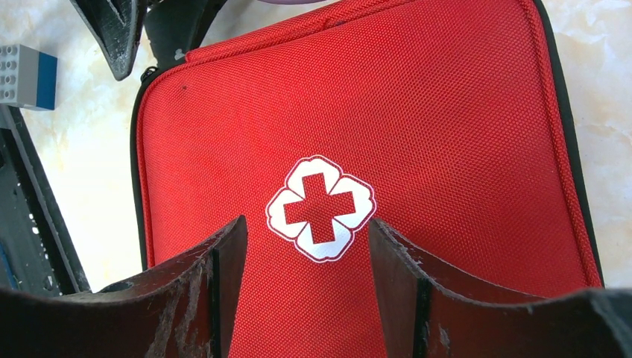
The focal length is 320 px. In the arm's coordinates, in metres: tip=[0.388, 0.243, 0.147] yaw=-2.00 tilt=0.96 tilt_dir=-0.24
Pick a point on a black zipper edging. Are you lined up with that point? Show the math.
Black zipper edging: at (556, 66)
Spot straight below the gripper: (325, 221)
Offset right in the image: about 0.116 m
Offset up in the image: about 0.077 m
Image right, in the arm's axes = (cos(yaw), sin(yaw)) = (cos(-2.00), sin(-2.00)) = (-0.416, -0.909)
Image up, in the arm's axes = (-sin(yaw), cos(yaw)) = (0.909, -0.416)
Move = offset right * image right + offset up * image up = 0.116 * (-0.416, -0.909) + 0.077 * (0.909, -0.416) = (0.022, -0.137) m
Goal = tip + move = (0.388, 0.243) + (0.022, -0.137) = (0.410, 0.106) m
Length of the move = sqrt(0.022^2 + (-0.137)^2) = 0.139 m
Lined up (within 0.02 m)? 0.139 >= 0.02, so no
